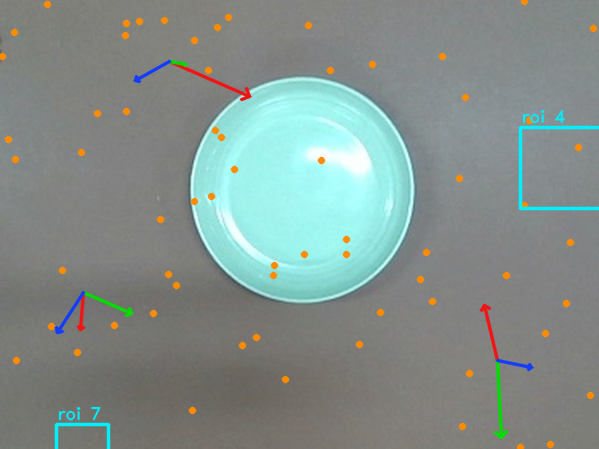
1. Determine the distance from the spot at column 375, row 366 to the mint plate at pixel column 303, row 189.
181 millimetres
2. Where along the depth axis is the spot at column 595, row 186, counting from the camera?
556 millimetres
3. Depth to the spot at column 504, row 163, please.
562 millimetres
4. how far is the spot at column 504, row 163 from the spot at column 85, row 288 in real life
408 millimetres
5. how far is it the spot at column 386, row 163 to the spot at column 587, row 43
204 millimetres
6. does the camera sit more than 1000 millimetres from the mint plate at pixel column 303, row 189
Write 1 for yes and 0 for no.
0
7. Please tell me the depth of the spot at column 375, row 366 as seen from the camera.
579 millimetres
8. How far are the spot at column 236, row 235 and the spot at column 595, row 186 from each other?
329 millimetres
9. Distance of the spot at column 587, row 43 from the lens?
551 millimetres
